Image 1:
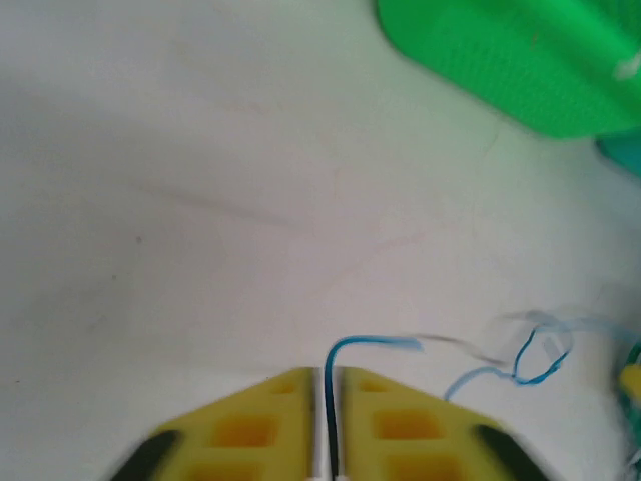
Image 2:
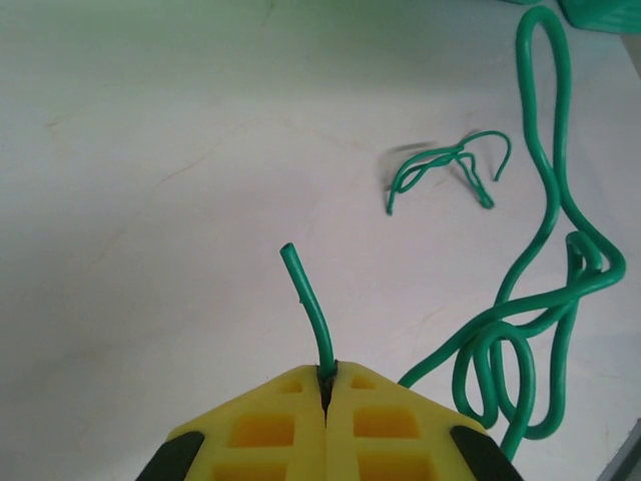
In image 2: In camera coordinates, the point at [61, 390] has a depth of 0.132 m.
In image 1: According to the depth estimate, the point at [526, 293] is 0.268 m from the camera.
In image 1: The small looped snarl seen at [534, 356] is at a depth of 0.263 m.
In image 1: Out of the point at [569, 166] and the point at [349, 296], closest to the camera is the point at [349, 296].
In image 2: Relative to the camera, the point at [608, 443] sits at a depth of 0.271 m.
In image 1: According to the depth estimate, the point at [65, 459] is 0.129 m from the camera.
